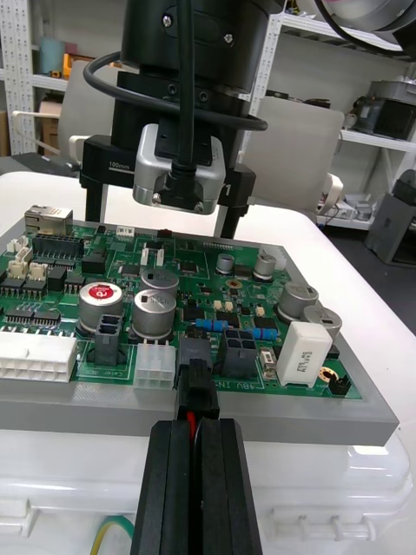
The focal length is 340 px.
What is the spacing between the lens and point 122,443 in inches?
5.16

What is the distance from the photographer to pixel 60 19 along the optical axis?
2217mm

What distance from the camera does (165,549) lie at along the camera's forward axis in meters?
0.067

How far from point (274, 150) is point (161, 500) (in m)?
1.828

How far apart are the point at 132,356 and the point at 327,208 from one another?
5.691 ft

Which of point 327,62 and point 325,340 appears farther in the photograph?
point 327,62

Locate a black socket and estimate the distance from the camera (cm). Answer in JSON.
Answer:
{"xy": [195, 351], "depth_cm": 12.8}

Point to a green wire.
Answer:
(115, 519)

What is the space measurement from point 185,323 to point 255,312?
4.0 cm

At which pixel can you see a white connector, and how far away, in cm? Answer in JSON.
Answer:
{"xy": [155, 372], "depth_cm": 12.0}

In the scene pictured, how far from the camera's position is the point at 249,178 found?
229 millimetres

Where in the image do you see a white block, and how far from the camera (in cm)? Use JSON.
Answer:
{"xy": [303, 354], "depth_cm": 12.7}

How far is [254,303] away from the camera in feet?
0.613

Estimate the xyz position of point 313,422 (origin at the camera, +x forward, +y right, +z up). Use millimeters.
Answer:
(123, 38, -52)

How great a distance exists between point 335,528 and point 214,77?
241mm

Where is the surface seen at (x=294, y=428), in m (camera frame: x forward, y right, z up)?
(0.123, 0.031, -0.055)

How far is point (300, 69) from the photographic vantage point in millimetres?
2511

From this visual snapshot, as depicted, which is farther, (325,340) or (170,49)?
(170,49)

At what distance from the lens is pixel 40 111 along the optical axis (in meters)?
2.100

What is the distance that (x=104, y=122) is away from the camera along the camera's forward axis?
1.575 m

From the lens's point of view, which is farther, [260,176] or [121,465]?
[260,176]
